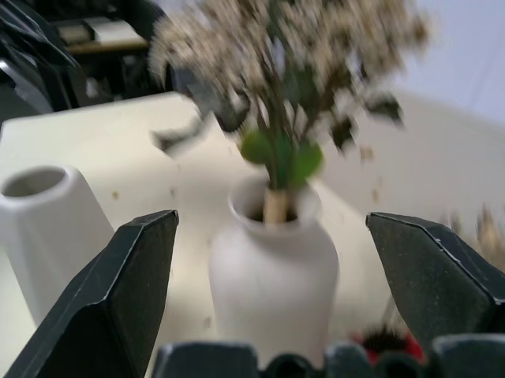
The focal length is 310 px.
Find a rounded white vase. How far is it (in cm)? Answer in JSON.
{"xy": [274, 273], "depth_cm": 17.2}
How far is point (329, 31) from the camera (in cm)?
12.8
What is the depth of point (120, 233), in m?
0.07
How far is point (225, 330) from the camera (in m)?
0.21
